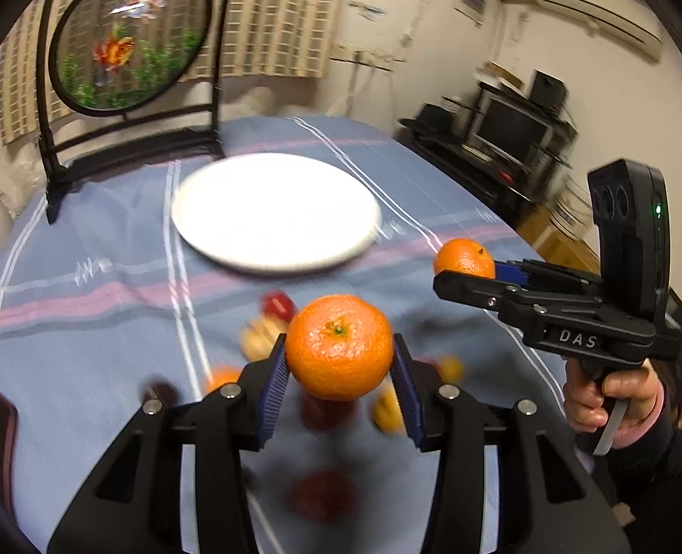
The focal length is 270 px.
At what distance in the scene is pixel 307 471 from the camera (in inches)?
5.92

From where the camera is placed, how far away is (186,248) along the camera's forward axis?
0.264m

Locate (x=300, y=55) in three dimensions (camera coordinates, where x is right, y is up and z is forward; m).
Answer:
(-0.153, 0.835, 0.763)

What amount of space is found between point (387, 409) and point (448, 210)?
34.9cm

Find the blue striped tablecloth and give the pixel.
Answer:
(96, 343)

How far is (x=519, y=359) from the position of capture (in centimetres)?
24.2

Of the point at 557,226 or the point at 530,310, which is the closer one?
the point at 530,310

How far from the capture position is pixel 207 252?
0.738 feet

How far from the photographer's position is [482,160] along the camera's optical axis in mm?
1010

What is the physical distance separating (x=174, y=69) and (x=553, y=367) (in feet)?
2.265

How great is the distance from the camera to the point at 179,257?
0.833 feet

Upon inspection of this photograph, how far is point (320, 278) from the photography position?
0.887ft

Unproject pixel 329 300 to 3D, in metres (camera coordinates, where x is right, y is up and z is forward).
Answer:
(-0.005, -0.009, 0.111)

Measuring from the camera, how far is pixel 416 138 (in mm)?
1220

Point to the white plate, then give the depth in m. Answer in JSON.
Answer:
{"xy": [275, 211], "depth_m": 0.337}

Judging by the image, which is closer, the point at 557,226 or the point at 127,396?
the point at 127,396

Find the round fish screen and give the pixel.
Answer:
[127, 47]

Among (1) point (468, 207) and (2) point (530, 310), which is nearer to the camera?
(2) point (530, 310)

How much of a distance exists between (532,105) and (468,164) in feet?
1.895

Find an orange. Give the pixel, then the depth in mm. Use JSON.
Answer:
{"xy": [339, 347], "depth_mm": 93}

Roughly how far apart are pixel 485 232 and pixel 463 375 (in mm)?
264
